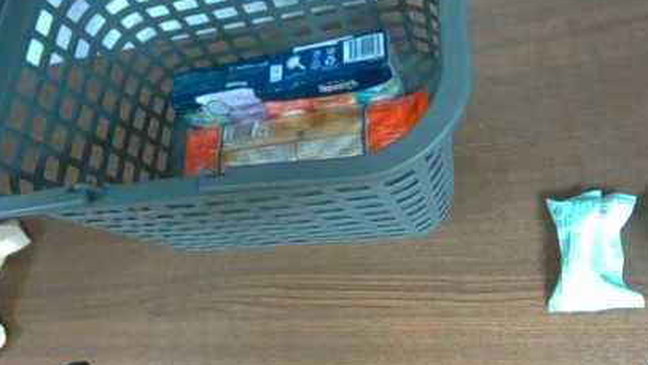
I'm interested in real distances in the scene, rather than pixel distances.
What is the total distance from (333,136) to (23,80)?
310mm

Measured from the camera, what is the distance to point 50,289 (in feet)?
2.377

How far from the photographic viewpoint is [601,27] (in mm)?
585

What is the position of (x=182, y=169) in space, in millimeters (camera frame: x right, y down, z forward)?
(-176, -16, 672)

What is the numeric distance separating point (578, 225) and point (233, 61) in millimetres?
425

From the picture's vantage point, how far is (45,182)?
1.696 ft

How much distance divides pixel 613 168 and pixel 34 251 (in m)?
0.760

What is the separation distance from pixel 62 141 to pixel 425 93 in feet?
1.292

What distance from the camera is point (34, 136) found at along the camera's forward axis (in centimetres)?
54.1

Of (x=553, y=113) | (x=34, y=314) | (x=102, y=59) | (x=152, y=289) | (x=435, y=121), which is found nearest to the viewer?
(x=435, y=121)

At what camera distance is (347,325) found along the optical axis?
557 mm

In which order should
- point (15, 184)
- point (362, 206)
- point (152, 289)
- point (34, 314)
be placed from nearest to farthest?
point (362, 206) → point (15, 184) → point (152, 289) → point (34, 314)

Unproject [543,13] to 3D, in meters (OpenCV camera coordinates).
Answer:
(0.272, -0.209, 0.620)

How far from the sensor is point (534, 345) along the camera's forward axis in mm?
482

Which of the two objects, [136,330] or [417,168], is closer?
[417,168]

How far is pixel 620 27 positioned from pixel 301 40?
1.233 feet

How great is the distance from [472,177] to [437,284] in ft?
0.417

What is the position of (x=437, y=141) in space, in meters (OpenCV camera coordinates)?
(0.067, -0.024, 0.298)

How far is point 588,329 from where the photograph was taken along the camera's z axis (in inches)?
18.49

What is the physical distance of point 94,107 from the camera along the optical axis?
0.584 metres

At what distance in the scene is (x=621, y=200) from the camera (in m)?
0.473

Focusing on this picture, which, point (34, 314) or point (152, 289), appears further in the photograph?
point (34, 314)

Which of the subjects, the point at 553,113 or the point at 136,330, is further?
the point at 136,330
